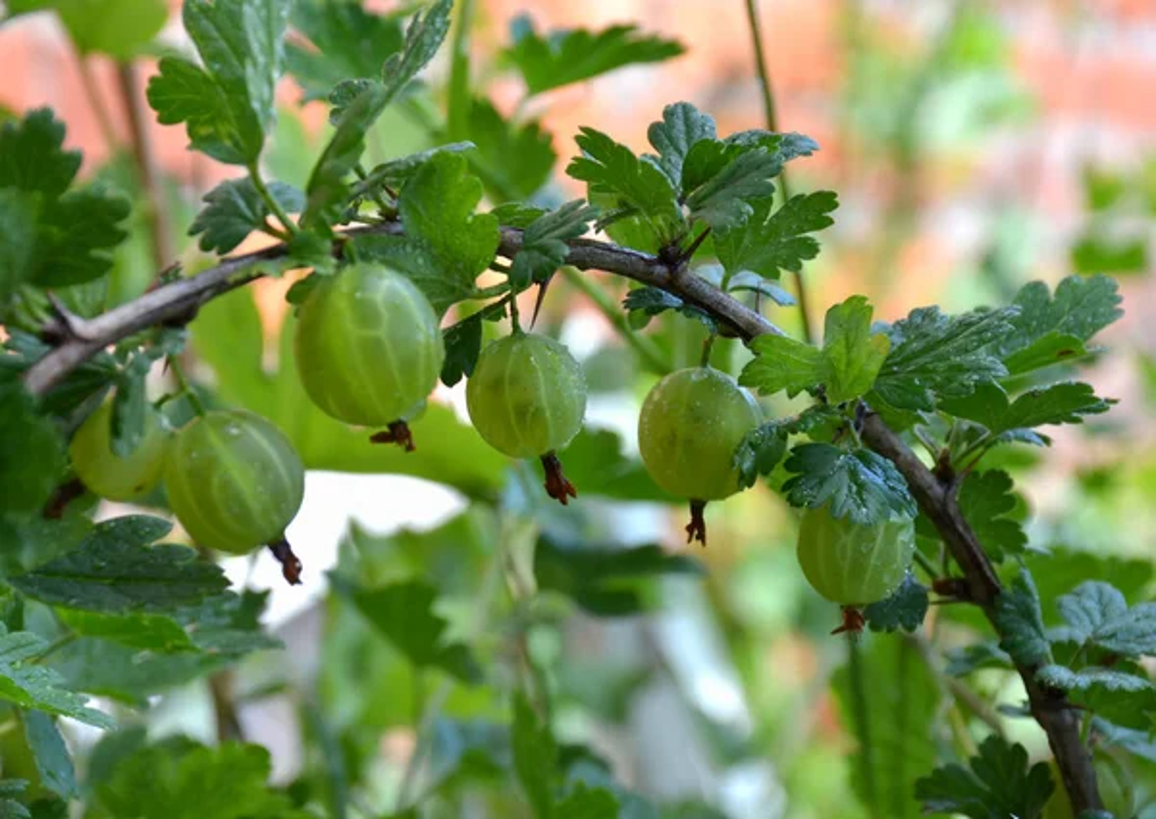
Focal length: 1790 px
- Estimate how far from the lens the striped gooseberry at (368, 349) is. (in centimeters) A rough figure will do. Say it as you would aloud.
- twenty-one centimetres
- Compute the depth of point (413, 378) in camera coordinates. (in centimeters) A rough figure will do. Say it as you would aloud.
- twenty-two centimetres
- How far is point (413, 234) from me, looking through this camera, in centimeters? A rough figure will do. Say it as you would aloud.
- twenty-three centimetres
- Is distance camera to point (837, 584) smaller than 14 centimetres? Write 1 for yes and 0 for no.
- 0
- distance from camera to point (378, 313), in centimeters? A rough figure will do. Say it as you would aloud.
- twenty-two centimetres
- How far is point (413, 378) to point (378, 313), in centimeters? A rough figure will do. Say it as you would aloud.
- one centimetre
